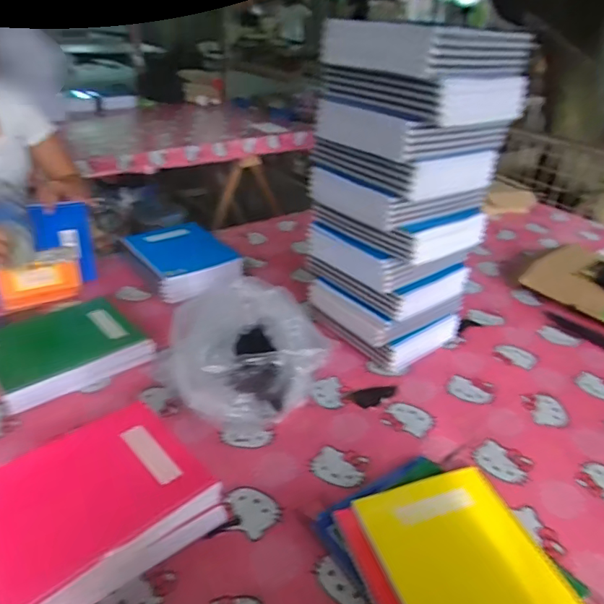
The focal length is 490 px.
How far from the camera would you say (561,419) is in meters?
0.894

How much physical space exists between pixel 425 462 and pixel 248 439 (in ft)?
0.923

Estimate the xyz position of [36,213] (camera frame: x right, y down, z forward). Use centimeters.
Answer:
(-55.9, -18.6, 103.6)

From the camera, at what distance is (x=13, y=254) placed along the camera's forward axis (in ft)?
3.400

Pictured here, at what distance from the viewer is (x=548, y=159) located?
187.2cm

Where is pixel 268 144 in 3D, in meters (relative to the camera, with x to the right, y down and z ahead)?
(-0.186, -0.871, 2.727)

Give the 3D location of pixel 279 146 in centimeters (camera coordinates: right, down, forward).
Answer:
(-12.7, -86.9, 274.5)

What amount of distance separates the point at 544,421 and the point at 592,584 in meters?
0.297

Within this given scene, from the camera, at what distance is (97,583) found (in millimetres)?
538

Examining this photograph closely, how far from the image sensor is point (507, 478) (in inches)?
30.15

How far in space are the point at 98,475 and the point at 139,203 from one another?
6.808ft

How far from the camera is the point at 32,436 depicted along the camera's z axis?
77.8cm

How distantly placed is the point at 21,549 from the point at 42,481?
8.8cm

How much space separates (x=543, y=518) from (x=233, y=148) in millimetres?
2258

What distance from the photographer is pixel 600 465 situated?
0.801m

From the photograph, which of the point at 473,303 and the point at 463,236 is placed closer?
the point at 463,236

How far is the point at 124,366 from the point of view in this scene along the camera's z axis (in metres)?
0.904

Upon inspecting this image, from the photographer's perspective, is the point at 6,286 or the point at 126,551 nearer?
the point at 126,551

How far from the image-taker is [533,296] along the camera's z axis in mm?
1290

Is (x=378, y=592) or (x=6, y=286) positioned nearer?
(x=378, y=592)

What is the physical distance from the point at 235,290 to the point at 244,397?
0.255 m

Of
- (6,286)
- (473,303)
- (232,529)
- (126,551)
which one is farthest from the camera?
(473,303)

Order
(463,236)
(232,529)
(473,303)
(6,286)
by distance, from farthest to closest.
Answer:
(473,303) > (6,286) > (463,236) > (232,529)
